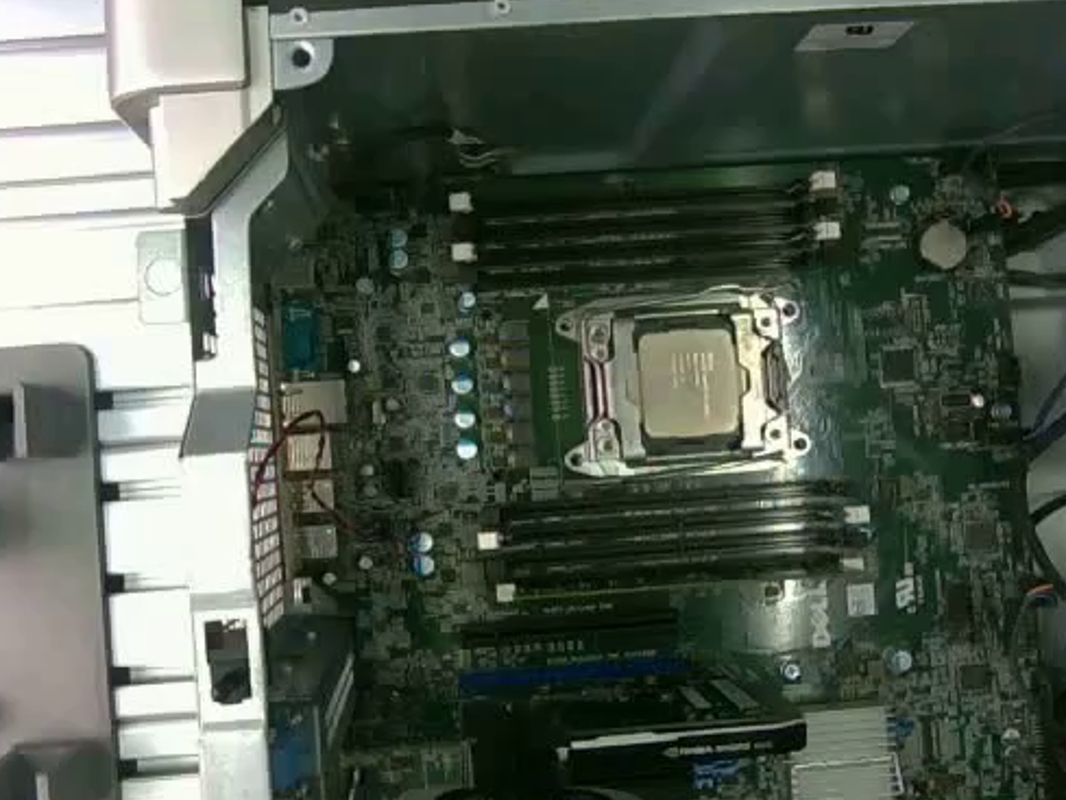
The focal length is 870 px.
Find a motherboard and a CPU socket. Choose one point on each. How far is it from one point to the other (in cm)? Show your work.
Motherboard: at (650, 458), depth ~ 35.4 cm
CPU socket: at (685, 373), depth ~ 35.2 cm
Offset in the image plane ~ 3.7 cm
Depth offset = 35.4 - 35.2 = 0.2 cm
Distance = sqrt(offset in the image plane**2 + depth offset**2) = sqrt(3.7**2 + 0.2**2) = 3.7 cm
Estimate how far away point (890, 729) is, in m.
0.352
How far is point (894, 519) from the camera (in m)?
0.359
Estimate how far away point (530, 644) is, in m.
0.353
